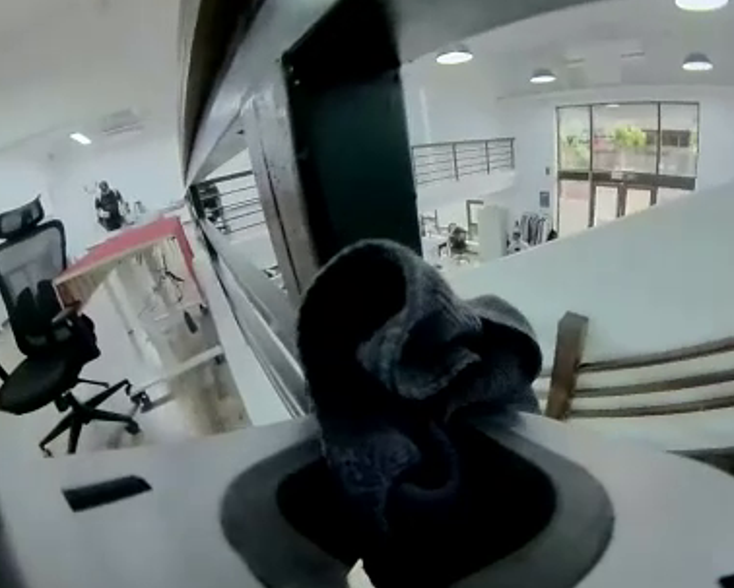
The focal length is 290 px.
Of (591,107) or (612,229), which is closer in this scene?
(612,229)

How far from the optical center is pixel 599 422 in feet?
4.773

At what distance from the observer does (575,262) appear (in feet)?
4.353

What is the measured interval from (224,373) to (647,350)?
2.202 metres

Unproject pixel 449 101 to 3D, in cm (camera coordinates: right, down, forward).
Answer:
(162.6, -412.9, 532.9)

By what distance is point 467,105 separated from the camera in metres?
5.518

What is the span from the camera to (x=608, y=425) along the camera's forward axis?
1395mm

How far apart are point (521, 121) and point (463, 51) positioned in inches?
165.20

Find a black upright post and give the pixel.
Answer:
(334, 127)

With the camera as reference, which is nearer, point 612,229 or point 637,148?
point 612,229

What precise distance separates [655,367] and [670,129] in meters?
6.354

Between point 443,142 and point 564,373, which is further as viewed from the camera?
point 443,142

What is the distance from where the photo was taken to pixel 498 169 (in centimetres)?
645.4

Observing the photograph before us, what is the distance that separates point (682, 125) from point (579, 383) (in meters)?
6.439

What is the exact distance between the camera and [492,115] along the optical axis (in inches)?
231.14

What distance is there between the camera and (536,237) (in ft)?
21.044

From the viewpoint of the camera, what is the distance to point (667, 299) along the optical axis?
0.943 metres

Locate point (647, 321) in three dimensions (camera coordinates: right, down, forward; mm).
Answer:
(1381, 174, 1058)

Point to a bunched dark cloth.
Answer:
[404, 359]
